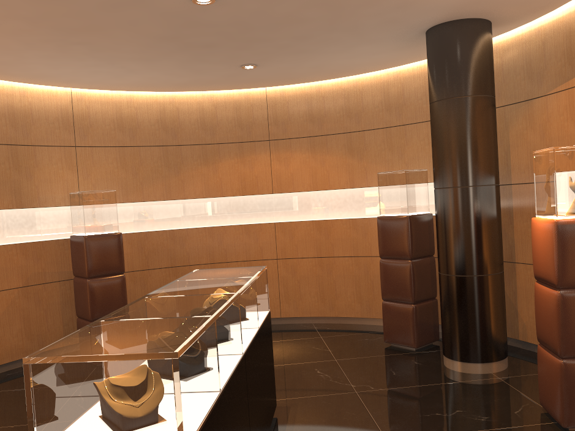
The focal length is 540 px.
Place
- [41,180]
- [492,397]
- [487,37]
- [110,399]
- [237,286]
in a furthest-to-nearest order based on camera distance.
[41,180], [487,37], [492,397], [237,286], [110,399]

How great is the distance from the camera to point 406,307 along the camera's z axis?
5992 mm

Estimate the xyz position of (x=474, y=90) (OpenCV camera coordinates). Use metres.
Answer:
(1.72, -1.15, 5.02)

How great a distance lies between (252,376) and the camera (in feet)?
11.3

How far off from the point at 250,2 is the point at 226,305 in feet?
8.37

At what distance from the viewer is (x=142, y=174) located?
24.0ft

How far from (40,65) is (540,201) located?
16.3ft

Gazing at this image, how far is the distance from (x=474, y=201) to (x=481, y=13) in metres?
1.69

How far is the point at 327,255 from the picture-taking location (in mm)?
7460

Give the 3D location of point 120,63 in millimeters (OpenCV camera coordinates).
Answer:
(-1777, -1611, 5796)

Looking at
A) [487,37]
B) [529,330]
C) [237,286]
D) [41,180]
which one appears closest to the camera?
[237,286]

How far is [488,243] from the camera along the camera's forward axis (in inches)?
199

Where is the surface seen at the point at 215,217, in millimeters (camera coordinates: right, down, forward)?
(-1011, 31, 7601)

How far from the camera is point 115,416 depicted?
2012 millimetres

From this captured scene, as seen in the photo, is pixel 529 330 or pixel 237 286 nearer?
pixel 237 286

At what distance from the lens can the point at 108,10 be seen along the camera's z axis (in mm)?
4230

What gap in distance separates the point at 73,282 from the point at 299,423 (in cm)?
388

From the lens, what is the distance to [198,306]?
9.37 feet

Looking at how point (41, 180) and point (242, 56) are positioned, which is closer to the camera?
point (242, 56)

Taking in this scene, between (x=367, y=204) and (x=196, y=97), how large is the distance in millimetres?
2784

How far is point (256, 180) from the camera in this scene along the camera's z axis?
7.61 metres

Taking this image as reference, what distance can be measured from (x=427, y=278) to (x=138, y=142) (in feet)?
13.5

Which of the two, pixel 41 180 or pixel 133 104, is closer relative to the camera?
pixel 41 180
